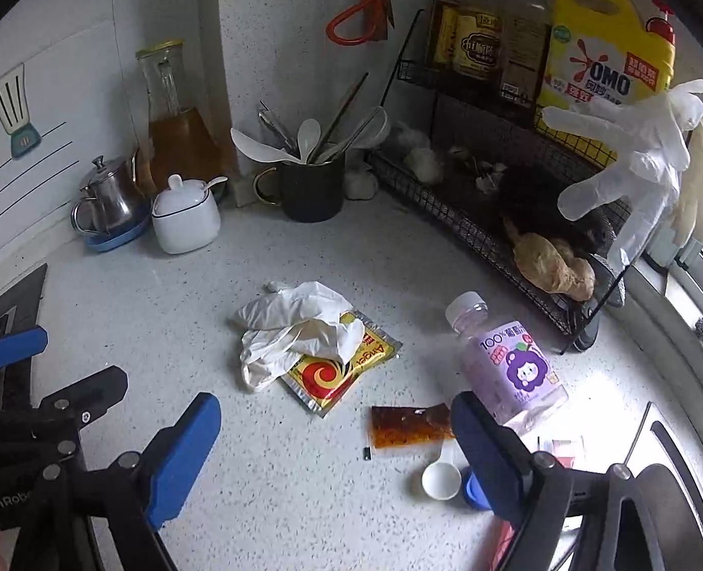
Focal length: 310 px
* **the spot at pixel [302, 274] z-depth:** 318 millimetres
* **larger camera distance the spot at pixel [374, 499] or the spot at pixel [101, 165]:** the spot at pixel [101, 165]
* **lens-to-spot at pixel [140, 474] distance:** 54 millimetres
